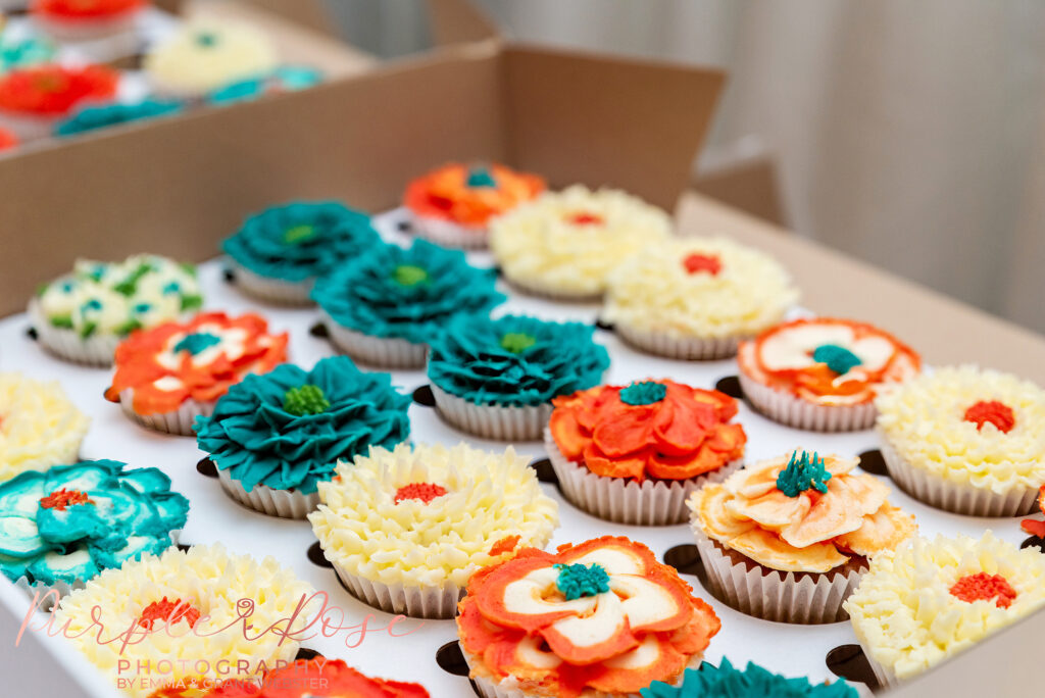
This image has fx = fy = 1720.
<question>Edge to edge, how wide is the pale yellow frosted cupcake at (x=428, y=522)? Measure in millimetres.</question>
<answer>79mm</answer>
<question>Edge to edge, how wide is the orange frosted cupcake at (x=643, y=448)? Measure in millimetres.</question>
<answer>71mm</answer>
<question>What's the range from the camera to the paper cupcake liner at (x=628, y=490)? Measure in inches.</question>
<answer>24.0in</answer>
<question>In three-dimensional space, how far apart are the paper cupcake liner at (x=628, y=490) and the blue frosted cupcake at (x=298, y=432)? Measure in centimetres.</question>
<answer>11.9cm</answer>
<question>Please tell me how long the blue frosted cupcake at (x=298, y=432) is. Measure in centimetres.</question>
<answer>7.4cm</answer>
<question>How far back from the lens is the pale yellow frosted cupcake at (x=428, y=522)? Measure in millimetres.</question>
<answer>569mm</answer>
